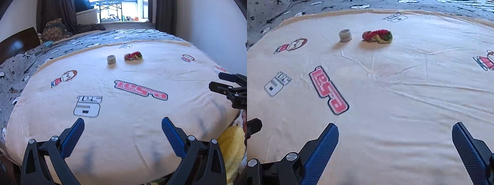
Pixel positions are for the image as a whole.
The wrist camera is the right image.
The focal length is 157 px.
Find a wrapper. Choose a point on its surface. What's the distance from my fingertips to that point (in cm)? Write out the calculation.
Where the fingertips would meet: at (394, 127), depth: about 12.9 cm
Wrapper: at (377, 35), depth: about 37.2 cm
Forward = object depth - fingertip depth = 37.2 - 12.9 = 24.3 cm
Right of the fingertips: about -3.9 cm
Down from the fingertips: about -15.6 cm
Total distance = sqrt(forward^2 + right^2 + down^2) = sqrt(24.3^2 + (-3.9)^2 + (-15.6)^2) = 29.1 cm
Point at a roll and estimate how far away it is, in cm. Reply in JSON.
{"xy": [345, 35], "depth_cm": 38.6}
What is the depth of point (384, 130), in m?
0.202
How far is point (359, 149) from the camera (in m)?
0.180
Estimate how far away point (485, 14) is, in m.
0.592
